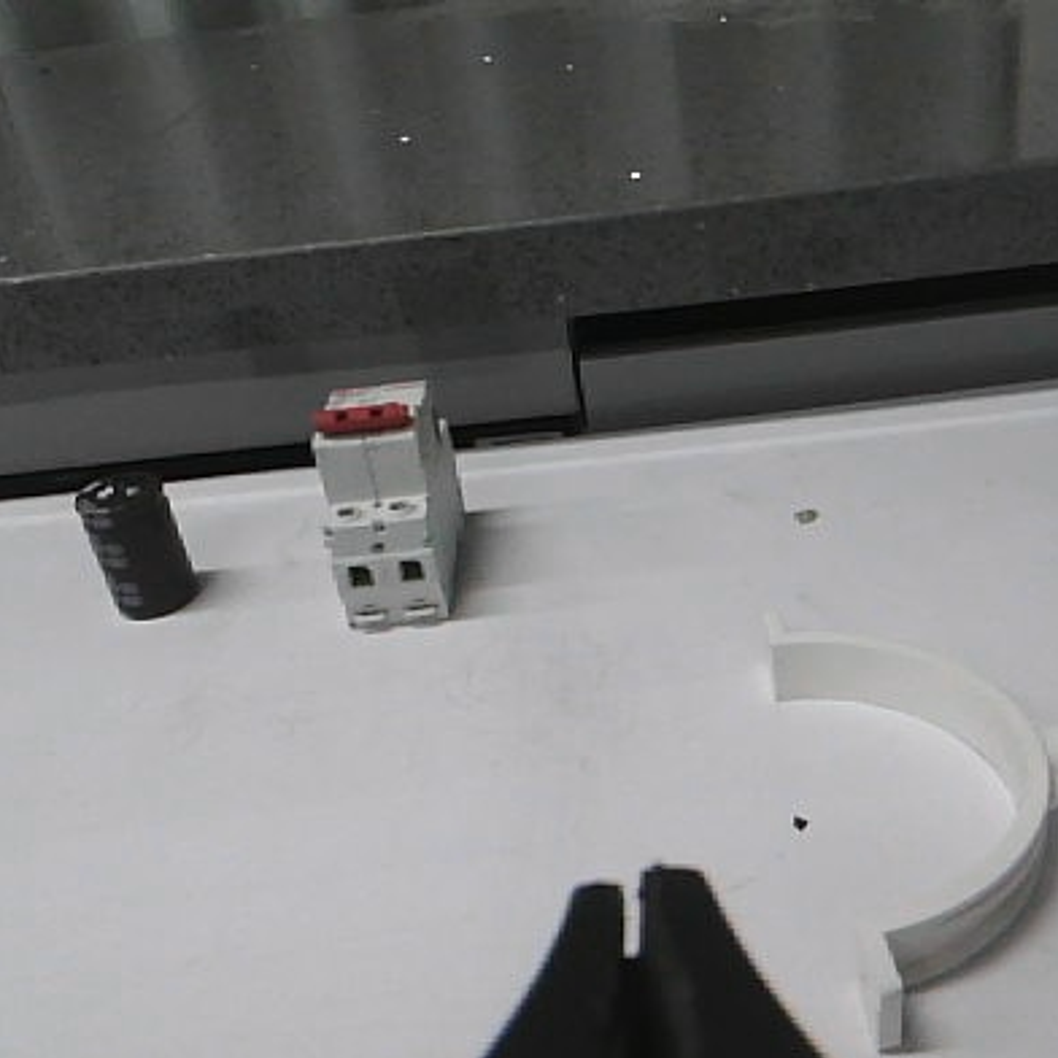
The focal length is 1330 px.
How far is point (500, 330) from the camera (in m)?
0.554
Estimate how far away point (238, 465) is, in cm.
58.4
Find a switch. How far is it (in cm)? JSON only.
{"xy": [387, 508], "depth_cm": 44.7}
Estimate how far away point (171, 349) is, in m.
0.534
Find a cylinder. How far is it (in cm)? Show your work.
Position in the image: (133, 549)
Edge pixels: (110, 475), (165, 613)
Size in the image = √((165 - 110)² + (613 - 475)²) = 149 px
Physical size ≈ 5.2 cm
Distance = focal length · physical size / size in the image = 1330 · 5.2 / 149 = 46.4 cm
